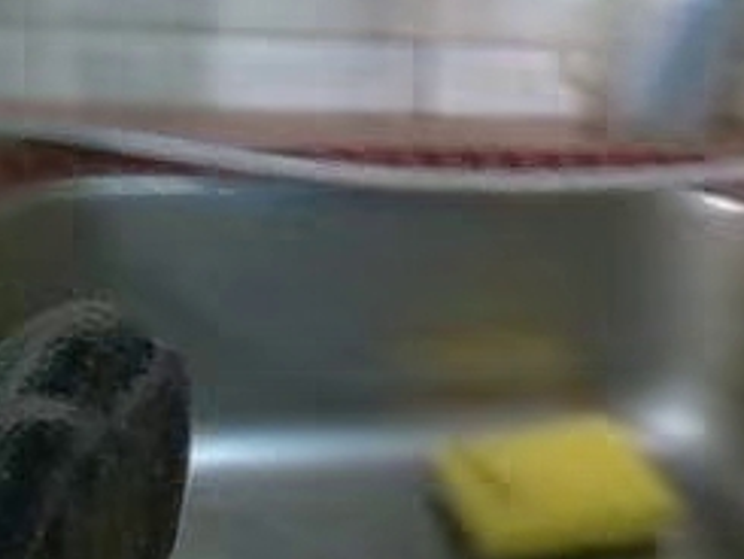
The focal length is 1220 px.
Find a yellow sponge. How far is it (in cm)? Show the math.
Location: (566, 487)
Edge pixels: (449, 506), (659, 476)
Size in the image = sqrt((659 - 449)^2 + (506 - 476)^2) = 212 px
Actual size ≈ 10.1 cm
Distance from the camera = focal length * actual size / size in the image = 1220 * 10.1 / 212 = 58.1 cm
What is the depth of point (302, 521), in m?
0.557
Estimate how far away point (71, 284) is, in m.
0.526
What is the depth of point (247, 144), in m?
0.565
